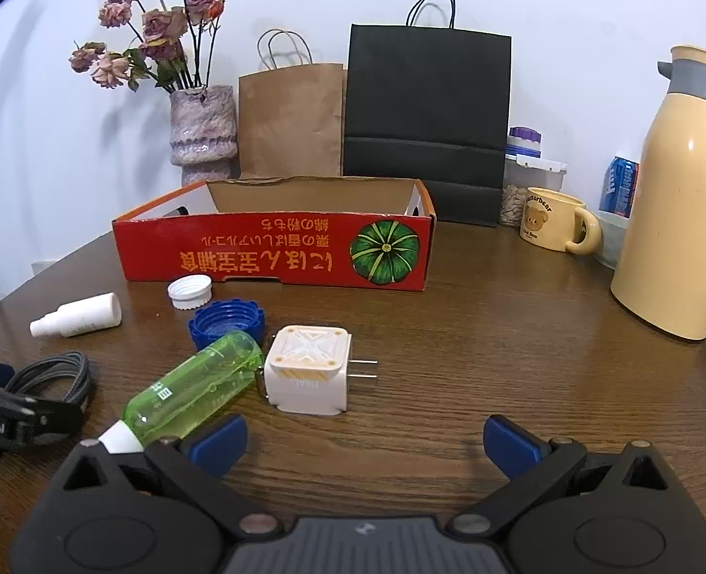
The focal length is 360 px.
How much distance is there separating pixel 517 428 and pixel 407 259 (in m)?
0.214

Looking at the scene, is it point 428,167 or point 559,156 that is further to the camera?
point 559,156

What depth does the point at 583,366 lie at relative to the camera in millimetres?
223

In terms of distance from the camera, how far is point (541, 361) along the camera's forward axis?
230 millimetres

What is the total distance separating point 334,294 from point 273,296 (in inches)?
2.10

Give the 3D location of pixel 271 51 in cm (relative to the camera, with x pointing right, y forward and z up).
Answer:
(-16.0, 58.8, 46.3)

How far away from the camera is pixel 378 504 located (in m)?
0.135

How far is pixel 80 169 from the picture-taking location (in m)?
0.760

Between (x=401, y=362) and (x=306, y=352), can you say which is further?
(x=401, y=362)

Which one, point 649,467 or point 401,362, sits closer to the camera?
point 649,467

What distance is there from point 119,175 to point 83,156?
169 mm

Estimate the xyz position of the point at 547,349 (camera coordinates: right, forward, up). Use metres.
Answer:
(0.146, 0.243, -0.044)

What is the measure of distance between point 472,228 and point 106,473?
0.541m

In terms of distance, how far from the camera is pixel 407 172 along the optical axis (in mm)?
541

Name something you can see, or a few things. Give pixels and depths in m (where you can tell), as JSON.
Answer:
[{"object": "brown paper bag", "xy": [293, 120], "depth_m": 0.582}, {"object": "cream thermos jug", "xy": [678, 213]}, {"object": "bear mug", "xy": [554, 221], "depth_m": 0.447}, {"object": "vase", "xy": [202, 130], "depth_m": 0.561}, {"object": "green bottle", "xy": [195, 389], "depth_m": 0.164}, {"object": "black bag", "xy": [427, 125], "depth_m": 0.508}]

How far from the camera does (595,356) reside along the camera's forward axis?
9.22 inches

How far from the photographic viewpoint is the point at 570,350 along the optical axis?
0.242 meters

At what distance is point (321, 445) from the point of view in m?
0.167
